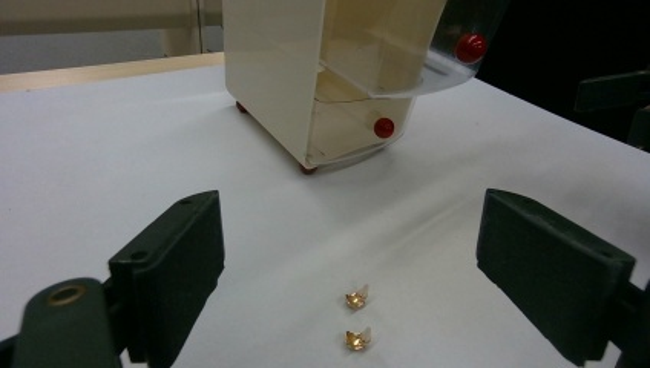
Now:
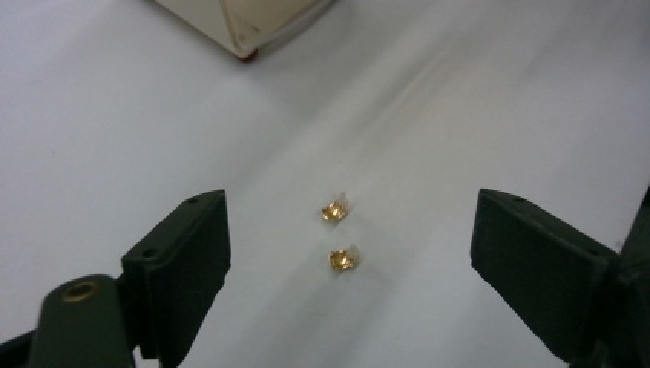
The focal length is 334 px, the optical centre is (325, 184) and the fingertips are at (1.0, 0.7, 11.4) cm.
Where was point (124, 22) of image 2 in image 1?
[222, 126]
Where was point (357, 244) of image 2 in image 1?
[372, 329]
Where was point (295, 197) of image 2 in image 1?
[323, 280]
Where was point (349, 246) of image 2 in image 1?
[364, 330]
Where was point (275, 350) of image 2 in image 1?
out of view
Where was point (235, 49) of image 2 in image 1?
[304, 162]
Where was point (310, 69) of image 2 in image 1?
[354, 192]
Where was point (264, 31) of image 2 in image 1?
[328, 156]
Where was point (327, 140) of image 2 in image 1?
[358, 244]
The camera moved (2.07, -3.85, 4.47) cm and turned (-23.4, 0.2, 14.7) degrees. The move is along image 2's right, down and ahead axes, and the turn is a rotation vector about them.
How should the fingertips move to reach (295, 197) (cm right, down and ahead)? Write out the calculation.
In image 1: (323, 280)
Lens distortion: small
Corrected for the turn = (323, 280) rotated by (23.4, -0.2, -14.7) degrees = (328, 140)
Parallax in y = 140 − 197 = -57 px
Pixels from centre = 140 − 184 = -44 px
Depth = (focal length × move down − pixels from centre × move ahead) ÷ parallax = (334 × (-3.85) − (-44) × 4.47) ÷ (-57) = (-1285.9 − (-196.68)) ÷ (-57) = -1089.22 ÷ (-57) = 19.1 cm
Right of the camera = (x − centre x) × depth ÷ focal length = (295 − 325) × 19.1 ÷ 334 = -1.7 cm
Down from the camera = (y − centre y) × depth ÷ focal length = (197 − 184) × 19.1 ÷ 334 = 0.7 cm
Offset = (right, down, depth) − fingertips = (-1.7, 0.7, 19.1) − (1.0, 0.7, 11.4) = (-2.7, 0.0, 7.7) cm
Between the fingers? no
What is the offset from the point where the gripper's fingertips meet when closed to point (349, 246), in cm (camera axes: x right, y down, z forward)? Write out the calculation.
In image 1: (364, 330)
Lens distortion: small
Corrected for the turn = (364, 330) rotated by (23.4, -0.2, -14.7) degrees = (376, 174)
Parallax in y = 174 − 246 = -72 px
Pixels from centre = 174 − 184 = -10 px
Depth = (focal length × move down − pixels from centre × move ahead) ÷ parallax = (334 × (-3.85) − (-10) × 4.47) ÷ (-72) = (-1285.9 − (-44.7)) ÷ (-72) = -1241.2 ÷ (-72) = 17.2 cm
Right of the camera = (x − centre x) × depth ÷ focal length = (349 − 325) × 17.2 ÷ 334 = 1.2 cm
Down from the camera = (y − centre y) × depth ÷ focal length = (246 − 184) × 17.2 ÷ 334 = 3.2 cm
Offset = (right, down, depth) − fingertips = (1.2, 3.2, 17.2) − (1.0, 0.7, 11.4) = (0.2, 2.5, 5.8) cm
Between the fingers? no
